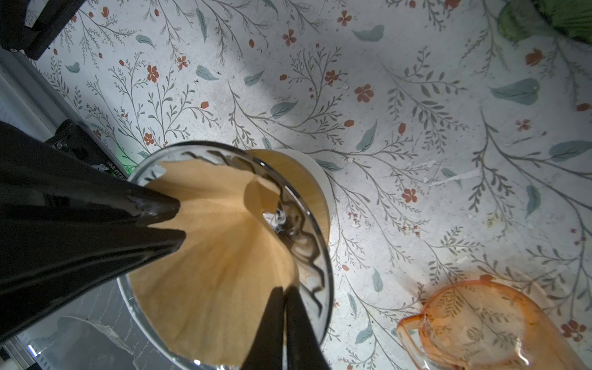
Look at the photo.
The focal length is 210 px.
**Question:** would 2.1 cm of forward travel leave the gripper short of the brown paper coffee filter
True or false?
**Answer:** false

**Question:** Can you tell me how I should move the hand, sideways, vertically and forward or back, to get to the jug seen at (482, 328)? Use a full sentence.
**Answer:** Seen from the gripper's frame, the fingertips reach the jug seen at (482, 328) by moving 19.8 cm to the right, 12.9 cm down and 5.9 cm forward.

**Question:** What is the lateral distance, with direction, from the gripper tips to the brown paper coffee filter? Use a full sentence.
**Answer:** The left/right displacement of the brown paper coffee filter relative to the tool tip is 4.9 cm to the left.

